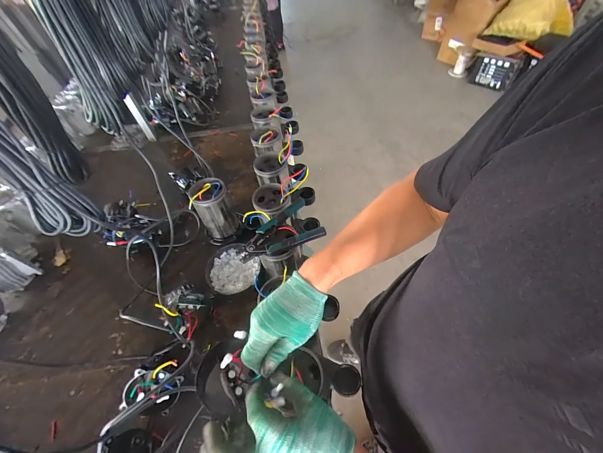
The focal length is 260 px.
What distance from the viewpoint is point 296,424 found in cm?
29.2

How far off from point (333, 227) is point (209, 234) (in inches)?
47.54

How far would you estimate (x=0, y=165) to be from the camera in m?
0.332

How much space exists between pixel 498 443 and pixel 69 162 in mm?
693

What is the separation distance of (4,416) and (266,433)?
0.690 m

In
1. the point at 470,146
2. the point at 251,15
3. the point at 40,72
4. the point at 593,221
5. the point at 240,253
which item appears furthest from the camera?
the point at 251,15

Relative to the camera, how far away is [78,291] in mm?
717

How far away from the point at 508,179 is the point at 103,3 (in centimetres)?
87.7

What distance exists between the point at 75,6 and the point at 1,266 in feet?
2.109

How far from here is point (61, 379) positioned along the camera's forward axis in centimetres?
58.2

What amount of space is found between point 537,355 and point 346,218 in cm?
169.9

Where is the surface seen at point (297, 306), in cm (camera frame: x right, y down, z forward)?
(-0.5, 10.3, 33.3)

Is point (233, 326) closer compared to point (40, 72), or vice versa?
point (233, 326)

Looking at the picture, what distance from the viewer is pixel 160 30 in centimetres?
94.2

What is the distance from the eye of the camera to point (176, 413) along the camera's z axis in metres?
0.518

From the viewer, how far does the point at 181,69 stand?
1445 mm

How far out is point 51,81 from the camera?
1.009 metres

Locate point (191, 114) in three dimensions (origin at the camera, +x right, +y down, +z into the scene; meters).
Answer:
(-0.485, -0.490, 1.135)

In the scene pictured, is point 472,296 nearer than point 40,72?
Yes

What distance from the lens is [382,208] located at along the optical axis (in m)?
0.382

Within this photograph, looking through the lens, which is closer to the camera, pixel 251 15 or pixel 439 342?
pixel 439 342

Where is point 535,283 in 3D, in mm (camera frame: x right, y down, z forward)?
(153, 37, 169)

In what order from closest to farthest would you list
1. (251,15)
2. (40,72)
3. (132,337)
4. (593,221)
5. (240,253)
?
(593,221) → (240,253) → (132,337) → (40,72) → (251,15)
